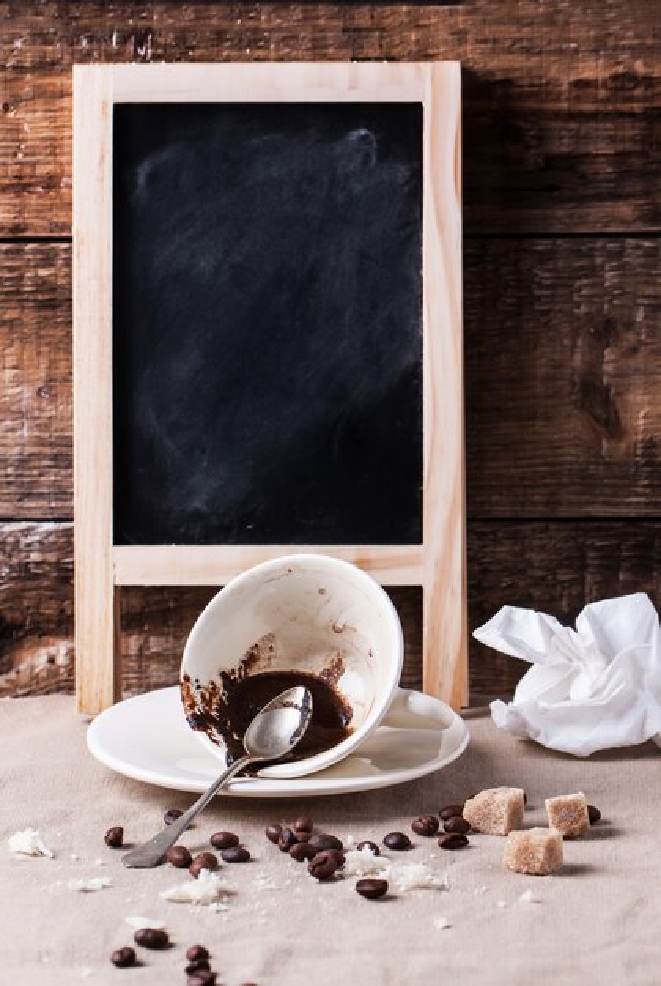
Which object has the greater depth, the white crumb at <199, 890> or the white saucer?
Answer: white saucer
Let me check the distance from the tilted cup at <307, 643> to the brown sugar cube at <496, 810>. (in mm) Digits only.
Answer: 122
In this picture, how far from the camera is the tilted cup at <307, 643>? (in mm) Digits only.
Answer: 706
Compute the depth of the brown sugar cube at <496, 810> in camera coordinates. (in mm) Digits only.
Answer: 621
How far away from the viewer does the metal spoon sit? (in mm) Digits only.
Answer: 654
